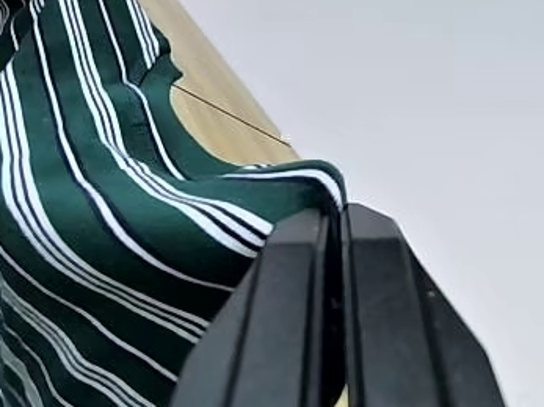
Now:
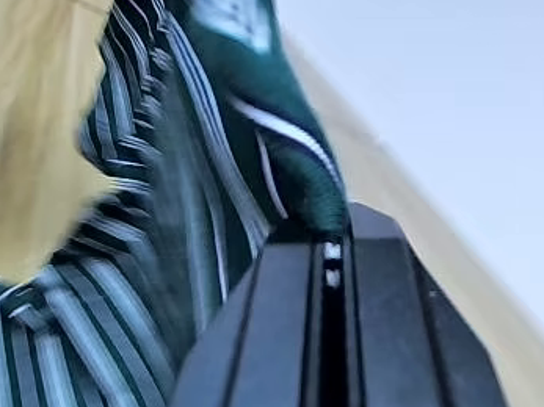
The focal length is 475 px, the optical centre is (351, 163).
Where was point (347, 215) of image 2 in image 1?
on the gripper
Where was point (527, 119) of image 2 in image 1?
[415, 143]
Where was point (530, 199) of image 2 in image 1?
[412, 225]
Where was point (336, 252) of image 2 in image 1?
on the gripper
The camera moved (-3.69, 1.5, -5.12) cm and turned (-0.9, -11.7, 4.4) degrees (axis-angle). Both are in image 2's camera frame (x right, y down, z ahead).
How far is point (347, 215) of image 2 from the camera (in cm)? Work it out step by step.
Match in image 1: it moves with the camera, so can't triangulate
Depth ≈ 9.3 cm
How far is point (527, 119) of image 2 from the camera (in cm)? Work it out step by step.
Match in image 1: (415, 143)
Lens distortion: small
Corrected for the turn = (415, 143) rotated by (0.9, 11.7, -4.4) degrees = (516, 125)
Shift in x = 516 - 527 = -11 px
Pixels from centre = 516 - 351 = 165 px
Depth = (focal length × move right - pixels from centre × move ahead) / shift = (475 × (-3.69) - 165 × (-5.12)) / (-11) = (-1752.75 - (-844.8)) / (-11) = -907.95 / (-11) = 82.5 cm
